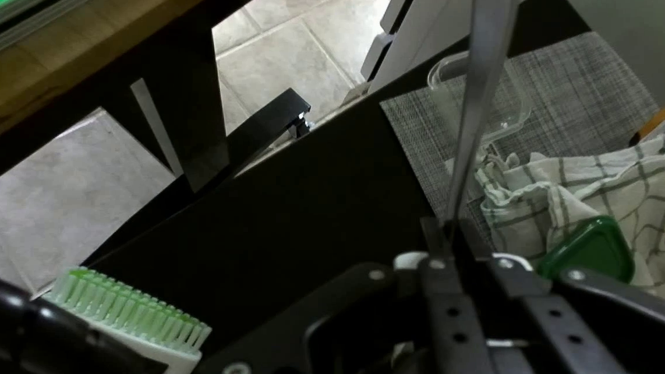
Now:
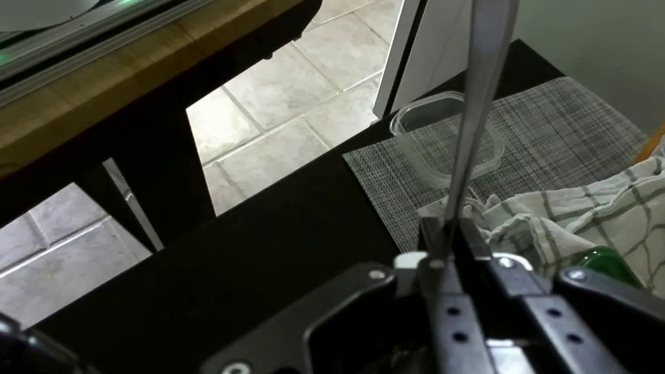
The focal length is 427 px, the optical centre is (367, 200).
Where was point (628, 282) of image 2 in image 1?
[618, 247]
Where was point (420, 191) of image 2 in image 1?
[448, 144]
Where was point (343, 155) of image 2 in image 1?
[381, 103]
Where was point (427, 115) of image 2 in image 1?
[461, 68]
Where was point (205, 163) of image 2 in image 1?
hidden
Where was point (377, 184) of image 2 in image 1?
[410, 135]
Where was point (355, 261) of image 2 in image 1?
[388, 208]
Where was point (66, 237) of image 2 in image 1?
hidden
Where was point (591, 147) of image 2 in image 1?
[603, 109]
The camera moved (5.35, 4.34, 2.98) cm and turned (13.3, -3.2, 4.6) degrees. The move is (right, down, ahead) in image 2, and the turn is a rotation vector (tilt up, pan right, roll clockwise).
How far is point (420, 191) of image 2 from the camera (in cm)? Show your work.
Same point in image 1: (448, 144)
Lens distortion: small
Corrected for the turn = (448, 144) rotated by (-13.3, 3.2, -4.6) degrees = (472, 236)
Disparity in x = 472 - 420 = 52 px
Pixels from centre = 472 - 367 = 105 px
Depth = (focal length · move right - pixels from centre · move ahead) / disparity = (427 · 5.35 - 105 · 2.98) / 52 = (2284.45 - 312.9) / 52 = 1971.55 / 52 = 37.9 cm
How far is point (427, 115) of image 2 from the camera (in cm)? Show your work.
Same point in image 1: (461, 68)
Lens distortion: small
Corrected for the turn = (461, 68) rotated by (-13.3, 3.2, -4.6) degrees = (475, 162)
Disparity in x = 475 - 427 = 48 px
Pixels from centre = 475 - 367 = 108 px
Depth = (focal length · move right - pixels from centre · move ahead) / disparity = (427 · 5.35 - 108 · 2.98) / 48 = (2284.45 - 321.84) / 48 = 1962.61 / 48 = 40.9 cm
